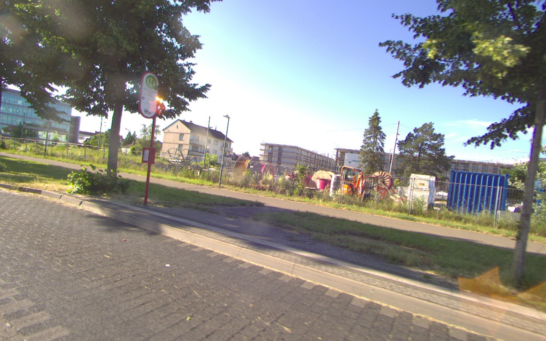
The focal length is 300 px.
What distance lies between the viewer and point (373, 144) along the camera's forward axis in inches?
2788

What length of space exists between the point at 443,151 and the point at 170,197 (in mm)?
71687

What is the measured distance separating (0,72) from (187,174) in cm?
1279

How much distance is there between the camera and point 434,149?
64.4 metres

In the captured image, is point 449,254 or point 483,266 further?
point 449,254

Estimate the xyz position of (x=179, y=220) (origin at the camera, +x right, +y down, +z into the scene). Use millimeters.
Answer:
(-2127, 1108, 6774)

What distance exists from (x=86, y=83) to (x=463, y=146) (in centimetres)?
1072

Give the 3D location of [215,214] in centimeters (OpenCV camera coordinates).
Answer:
(-162, 121, 841)

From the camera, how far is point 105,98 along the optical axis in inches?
405

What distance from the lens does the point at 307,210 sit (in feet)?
44.2

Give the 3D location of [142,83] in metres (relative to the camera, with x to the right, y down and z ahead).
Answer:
(-3.39, -2.17, 7.83)

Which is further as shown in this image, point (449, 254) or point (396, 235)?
point (396, 235)

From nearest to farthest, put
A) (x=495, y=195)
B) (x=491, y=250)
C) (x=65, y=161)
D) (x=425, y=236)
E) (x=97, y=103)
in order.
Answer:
(x=491, y=250)
(x=425, y=236)
(x=97, y=103)
(x=495, y=195)
(x=65, y=161)

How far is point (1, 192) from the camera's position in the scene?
28.4ft

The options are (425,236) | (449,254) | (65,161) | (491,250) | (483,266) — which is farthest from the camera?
(65,161)

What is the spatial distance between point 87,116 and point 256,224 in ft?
23.1

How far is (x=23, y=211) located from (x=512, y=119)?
32.9ft

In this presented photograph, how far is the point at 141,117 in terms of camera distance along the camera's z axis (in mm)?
7780

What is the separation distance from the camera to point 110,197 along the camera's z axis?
28.6 ft

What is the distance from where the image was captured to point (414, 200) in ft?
49.0

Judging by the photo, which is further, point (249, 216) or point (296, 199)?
point (296, 199)

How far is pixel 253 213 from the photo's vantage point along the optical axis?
980 centimetres

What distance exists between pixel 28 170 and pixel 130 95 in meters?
13.3
